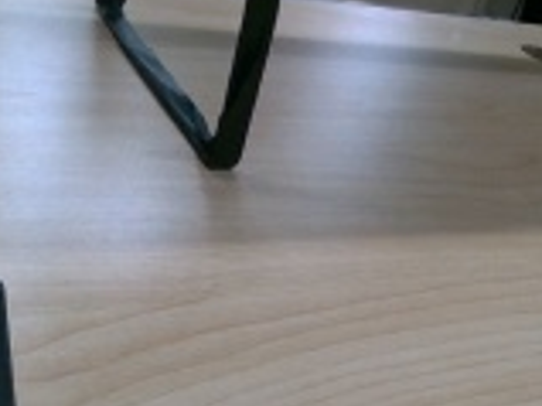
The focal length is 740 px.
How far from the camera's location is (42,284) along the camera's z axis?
9.53 inches

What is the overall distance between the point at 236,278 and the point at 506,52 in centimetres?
43.9

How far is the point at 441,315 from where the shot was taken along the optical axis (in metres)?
0.28

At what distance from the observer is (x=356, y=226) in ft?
1.05

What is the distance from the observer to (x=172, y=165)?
1.087ft

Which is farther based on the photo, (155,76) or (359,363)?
(155,76)

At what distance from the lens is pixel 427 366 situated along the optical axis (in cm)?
24.9

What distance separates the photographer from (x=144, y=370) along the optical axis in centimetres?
21.8

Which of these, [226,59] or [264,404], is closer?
[264,404]

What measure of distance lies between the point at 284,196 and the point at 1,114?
0.13 meters

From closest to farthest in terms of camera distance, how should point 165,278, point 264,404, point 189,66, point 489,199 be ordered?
point 264,404 < point 165,278 < point 489,199 < point 189,66

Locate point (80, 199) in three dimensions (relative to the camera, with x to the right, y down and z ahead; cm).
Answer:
(-7.5, -0.1, 29.1)

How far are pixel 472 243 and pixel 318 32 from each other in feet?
0.90

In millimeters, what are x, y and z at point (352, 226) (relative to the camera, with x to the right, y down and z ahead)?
(35, 11, 320)

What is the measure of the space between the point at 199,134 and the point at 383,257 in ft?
0.35

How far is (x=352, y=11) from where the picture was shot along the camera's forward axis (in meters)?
0.63

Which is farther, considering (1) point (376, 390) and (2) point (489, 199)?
(2) point (489, 199)

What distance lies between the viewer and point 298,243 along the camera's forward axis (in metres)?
0.30

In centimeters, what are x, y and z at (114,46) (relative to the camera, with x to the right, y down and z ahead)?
(-9.3, -9.2, 44.4)

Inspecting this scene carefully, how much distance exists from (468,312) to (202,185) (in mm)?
122

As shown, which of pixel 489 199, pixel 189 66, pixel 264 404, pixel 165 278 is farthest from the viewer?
pixel 189 66

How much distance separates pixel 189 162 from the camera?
33.8cm

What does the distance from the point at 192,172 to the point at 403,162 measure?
4.67 inches
